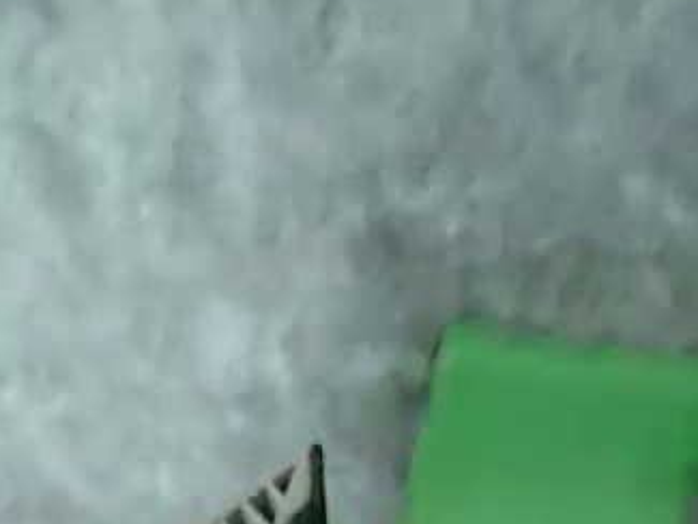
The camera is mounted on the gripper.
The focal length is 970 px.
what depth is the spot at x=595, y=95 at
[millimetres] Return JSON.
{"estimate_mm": 111}
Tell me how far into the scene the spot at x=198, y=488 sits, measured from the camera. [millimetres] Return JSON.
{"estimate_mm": 132}
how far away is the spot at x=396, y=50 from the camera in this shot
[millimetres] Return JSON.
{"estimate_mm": 110}
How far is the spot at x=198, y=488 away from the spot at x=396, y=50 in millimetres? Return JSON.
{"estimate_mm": 64}
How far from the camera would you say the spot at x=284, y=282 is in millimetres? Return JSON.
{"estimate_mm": 121}
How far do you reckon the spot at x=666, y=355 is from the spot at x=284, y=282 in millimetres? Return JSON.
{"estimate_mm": 50}
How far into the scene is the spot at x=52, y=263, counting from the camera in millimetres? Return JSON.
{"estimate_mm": 121}
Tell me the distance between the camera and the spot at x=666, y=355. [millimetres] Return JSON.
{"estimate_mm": 121}
